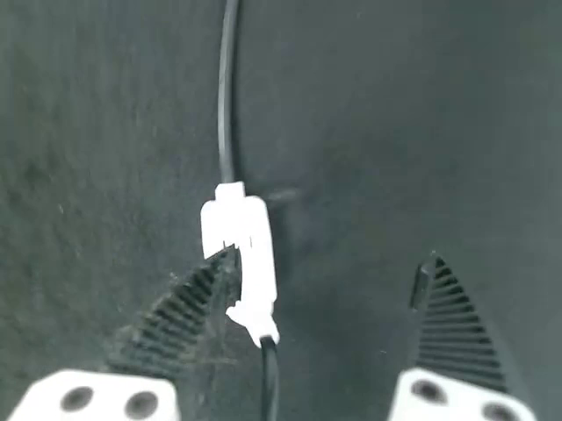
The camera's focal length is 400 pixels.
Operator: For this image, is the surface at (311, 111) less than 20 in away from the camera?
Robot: yes
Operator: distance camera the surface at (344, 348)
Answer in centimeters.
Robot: 20.8 cm
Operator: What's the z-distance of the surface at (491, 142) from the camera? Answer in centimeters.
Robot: 20.9 cm
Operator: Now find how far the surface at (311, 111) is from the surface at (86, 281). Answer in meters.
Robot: 0.130 m
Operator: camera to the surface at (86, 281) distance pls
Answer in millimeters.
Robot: 182 mm
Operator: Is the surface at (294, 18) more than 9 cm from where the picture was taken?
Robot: yes
